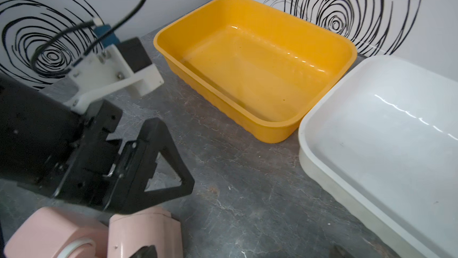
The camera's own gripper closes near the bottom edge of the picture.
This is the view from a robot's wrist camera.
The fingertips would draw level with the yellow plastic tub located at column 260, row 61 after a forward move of 40.0 cm.
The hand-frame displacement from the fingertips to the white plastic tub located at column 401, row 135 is 26.6 cm to the right, 2.3 cm down and 22.0 cm forward.
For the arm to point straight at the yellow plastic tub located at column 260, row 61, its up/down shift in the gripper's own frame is 7.9 cm up.
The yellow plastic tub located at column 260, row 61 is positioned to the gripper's right.
